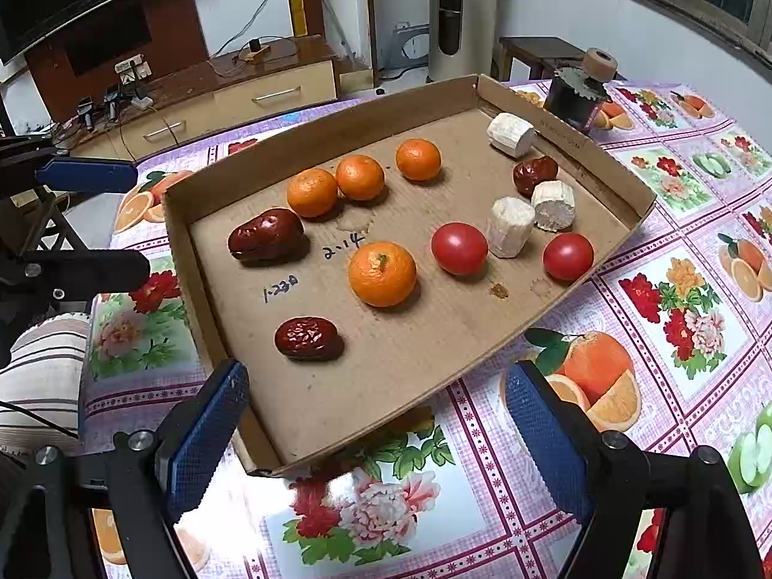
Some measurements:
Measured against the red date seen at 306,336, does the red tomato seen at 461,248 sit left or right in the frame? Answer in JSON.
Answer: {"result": "right"}
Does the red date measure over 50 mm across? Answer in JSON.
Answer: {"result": false}
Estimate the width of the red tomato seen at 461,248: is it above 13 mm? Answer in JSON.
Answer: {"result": true}
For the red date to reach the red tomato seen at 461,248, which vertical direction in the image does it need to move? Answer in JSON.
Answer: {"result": "up"}
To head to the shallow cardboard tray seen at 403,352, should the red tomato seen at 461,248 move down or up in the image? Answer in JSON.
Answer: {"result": "down"}
